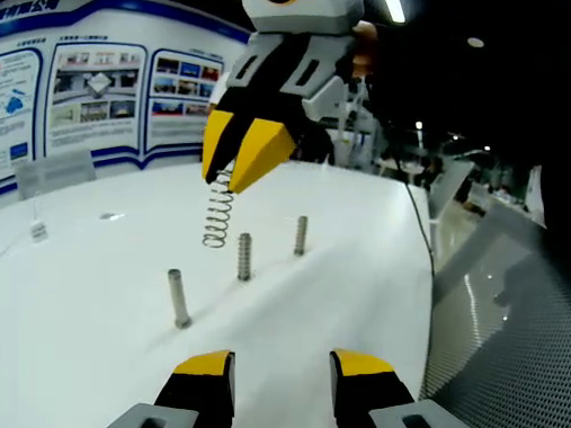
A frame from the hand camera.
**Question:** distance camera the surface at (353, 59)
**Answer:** I'd say 5.4 in.

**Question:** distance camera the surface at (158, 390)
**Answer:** I'd say 4.8 in.

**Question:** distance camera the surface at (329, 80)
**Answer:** I'd say 5.0 in.

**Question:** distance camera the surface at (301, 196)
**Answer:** I'd say 28.7 in.

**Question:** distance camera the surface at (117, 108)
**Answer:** I'd say 63.3 in.

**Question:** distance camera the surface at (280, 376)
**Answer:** I'd say 6.2 in.

